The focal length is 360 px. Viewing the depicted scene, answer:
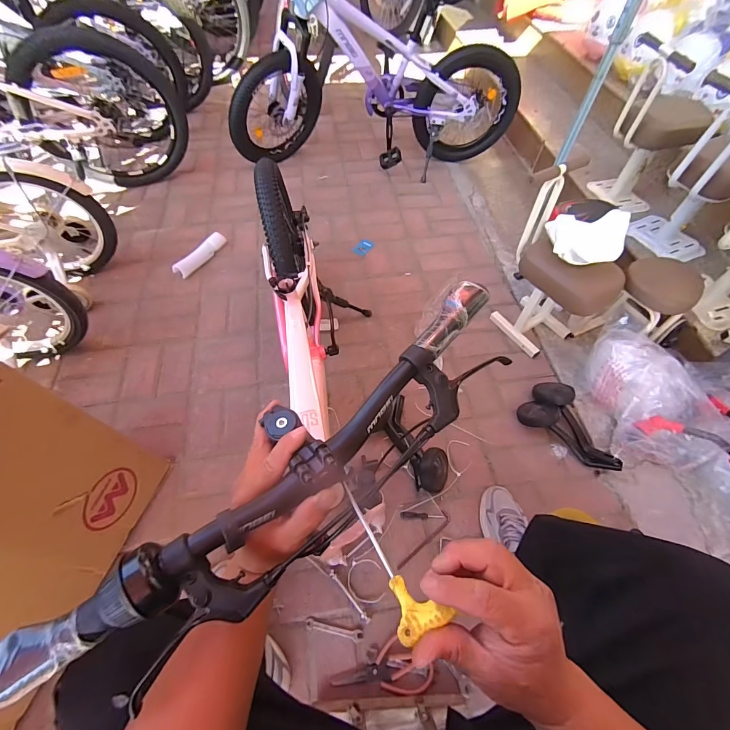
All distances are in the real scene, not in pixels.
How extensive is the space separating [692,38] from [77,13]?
7.207 ft

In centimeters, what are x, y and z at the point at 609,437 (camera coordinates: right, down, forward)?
(68.5, 20.5, 100.0)

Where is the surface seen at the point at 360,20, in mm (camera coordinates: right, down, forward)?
(-16, -1186, 1227)

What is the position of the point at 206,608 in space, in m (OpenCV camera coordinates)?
(-0.129, 0.198, 0.289)

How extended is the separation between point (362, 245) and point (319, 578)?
1.108m

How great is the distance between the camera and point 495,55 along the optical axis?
133.0cm

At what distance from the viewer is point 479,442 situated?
38.70 inches

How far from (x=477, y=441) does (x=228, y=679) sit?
2.639ft

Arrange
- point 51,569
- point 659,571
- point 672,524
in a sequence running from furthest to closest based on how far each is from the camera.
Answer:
point 672,524, point 51,569, point 659,571

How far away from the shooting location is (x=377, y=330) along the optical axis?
1166mm

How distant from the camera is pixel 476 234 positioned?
1.419 meters

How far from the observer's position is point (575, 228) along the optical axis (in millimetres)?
876

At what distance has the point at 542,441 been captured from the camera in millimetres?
992

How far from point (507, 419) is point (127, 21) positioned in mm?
1952

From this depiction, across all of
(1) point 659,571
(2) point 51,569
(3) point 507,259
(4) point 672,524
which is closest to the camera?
(1) point 659,571

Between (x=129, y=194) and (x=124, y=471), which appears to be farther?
(x=129, y=194)

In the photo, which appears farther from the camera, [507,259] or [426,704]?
[507,259]

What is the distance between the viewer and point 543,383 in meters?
1.029

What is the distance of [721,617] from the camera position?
1.292 feet

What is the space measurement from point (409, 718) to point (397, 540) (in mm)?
304

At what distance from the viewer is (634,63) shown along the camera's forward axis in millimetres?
1349

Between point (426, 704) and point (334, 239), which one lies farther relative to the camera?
point (334, 239)

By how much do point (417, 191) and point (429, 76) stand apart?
1.302ft
